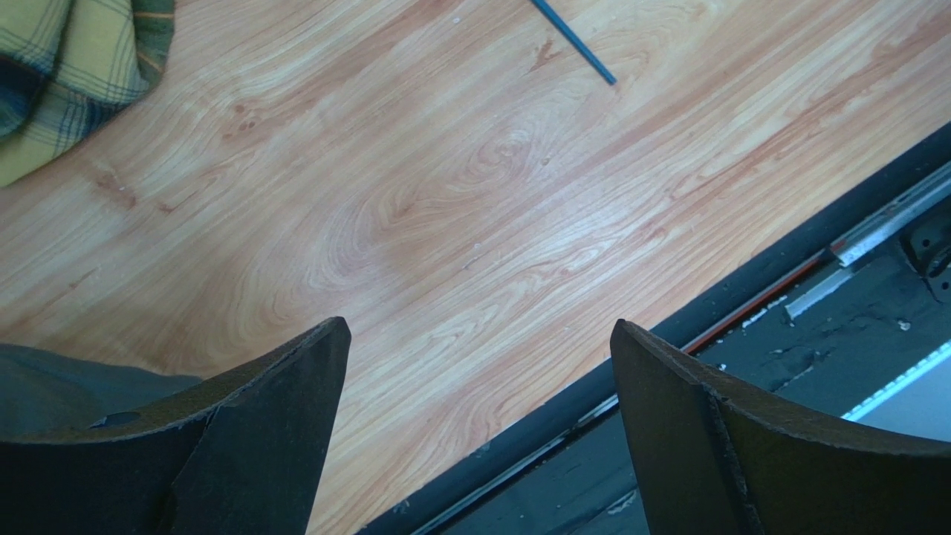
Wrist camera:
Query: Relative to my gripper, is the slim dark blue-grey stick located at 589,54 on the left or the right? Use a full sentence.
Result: Measured against the claw, the slim dark blue-grey stick located at 589,54 lies right.
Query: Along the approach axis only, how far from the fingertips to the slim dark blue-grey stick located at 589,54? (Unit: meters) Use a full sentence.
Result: The gripper's remaining advance to be level with the slim dark blue-grey stick located at 589,54 is 0.229 m.
